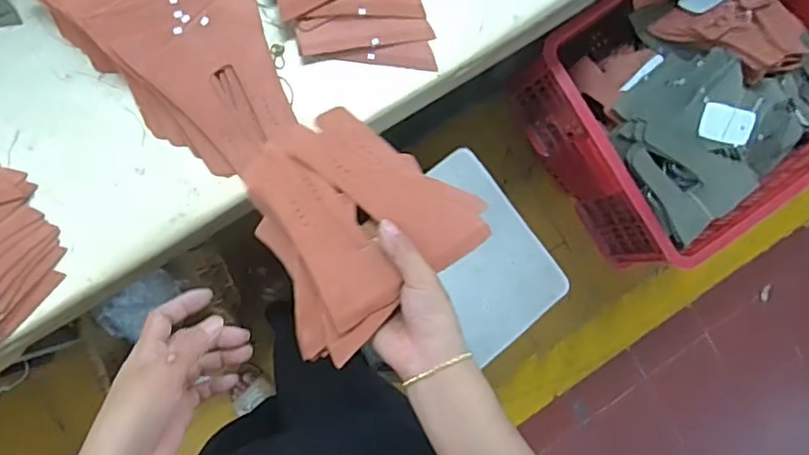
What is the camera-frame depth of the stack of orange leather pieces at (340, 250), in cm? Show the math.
Edges: (305, 357), (481, 202)
Physical span parallel to the image plane ≈ 19.2 cm
Apparent span = √((481 - 305)² + (357 - 202)²) = 235 px
Focal length ≈ 610 px
Depth = focal length × physical span / apparent span = 610 × 19.2 / 235 = 49.8 cm
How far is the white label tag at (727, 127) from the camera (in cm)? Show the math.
Edges: (700, 118), (753, 131)
Physical span parallel to the image plane ≈ 8.5 cm
Apparent span = √((753 - 700)² + (131 - 118)²) = 55 px
Depth = focal length × physical span / apparent span = 610 × 8.5 / 55 = 94.3 cm
